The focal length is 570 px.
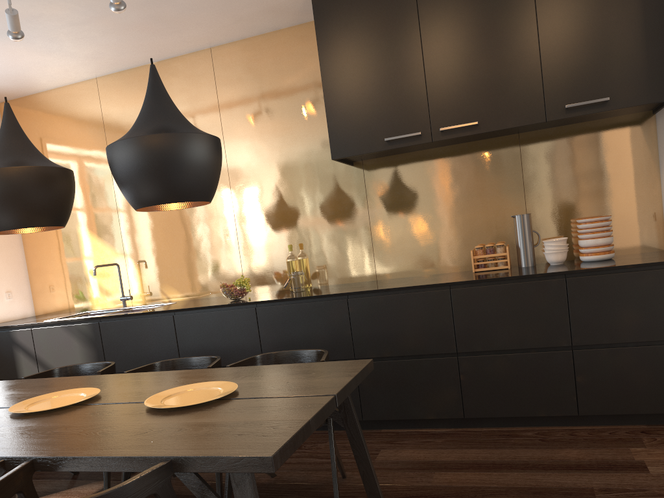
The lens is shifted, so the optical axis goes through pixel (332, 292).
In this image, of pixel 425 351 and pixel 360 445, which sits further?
pixel 425 351

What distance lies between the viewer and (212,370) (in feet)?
8.88

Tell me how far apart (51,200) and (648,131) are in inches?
133

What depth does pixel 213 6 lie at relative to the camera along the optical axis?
3653 millimetres

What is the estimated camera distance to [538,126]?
360cm

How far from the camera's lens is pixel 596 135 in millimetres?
3634

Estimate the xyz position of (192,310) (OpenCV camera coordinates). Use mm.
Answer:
(-949, 124, 3912)

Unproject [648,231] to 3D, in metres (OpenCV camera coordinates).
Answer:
(1.99, -0.38, 3.61)

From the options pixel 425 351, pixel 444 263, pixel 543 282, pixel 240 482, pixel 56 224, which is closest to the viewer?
pixel 240 482

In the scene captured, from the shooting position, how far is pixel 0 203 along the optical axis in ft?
7.11

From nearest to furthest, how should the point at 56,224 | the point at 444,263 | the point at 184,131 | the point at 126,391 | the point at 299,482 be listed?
the point at 184,131 < the point at 56,224 < the point at 126,391 < the point at 299,482 < the point at 444,263

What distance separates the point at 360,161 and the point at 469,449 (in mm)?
2126

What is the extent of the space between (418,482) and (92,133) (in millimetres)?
3863

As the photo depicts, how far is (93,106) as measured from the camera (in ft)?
15.6

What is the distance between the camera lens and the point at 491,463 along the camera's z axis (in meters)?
2.89

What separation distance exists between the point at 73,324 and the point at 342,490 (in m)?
2.54

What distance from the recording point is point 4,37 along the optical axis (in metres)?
3.72

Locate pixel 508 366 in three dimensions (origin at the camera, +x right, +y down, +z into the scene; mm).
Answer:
(1014, 428, 3290)

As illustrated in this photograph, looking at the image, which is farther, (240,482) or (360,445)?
(360,445)

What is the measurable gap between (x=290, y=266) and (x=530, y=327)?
1777 millimetres

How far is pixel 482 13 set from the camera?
331 centimetres

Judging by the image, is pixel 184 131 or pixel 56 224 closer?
pixel 184 131

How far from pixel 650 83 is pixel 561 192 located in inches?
32.6
